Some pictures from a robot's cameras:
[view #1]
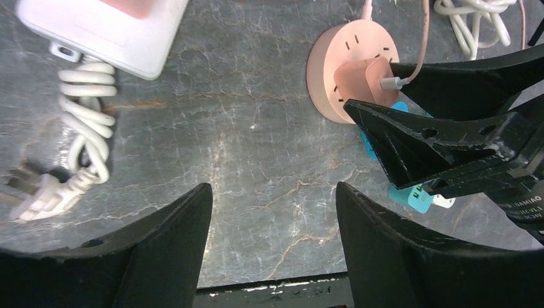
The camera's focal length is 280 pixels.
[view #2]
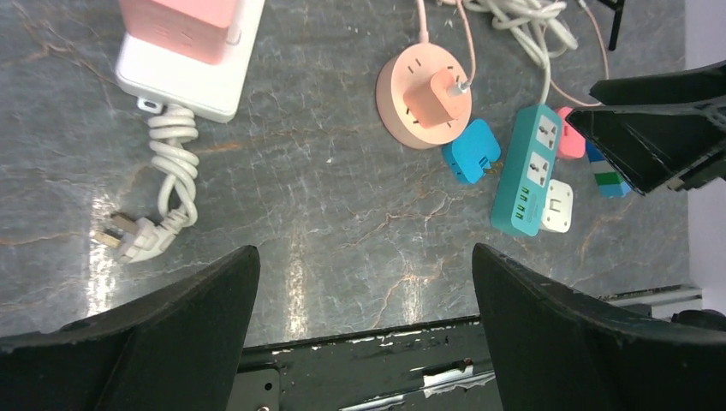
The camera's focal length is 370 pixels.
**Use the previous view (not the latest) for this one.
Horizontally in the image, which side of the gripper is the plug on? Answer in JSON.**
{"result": "left"}

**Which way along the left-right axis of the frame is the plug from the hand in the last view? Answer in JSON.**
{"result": "right"}

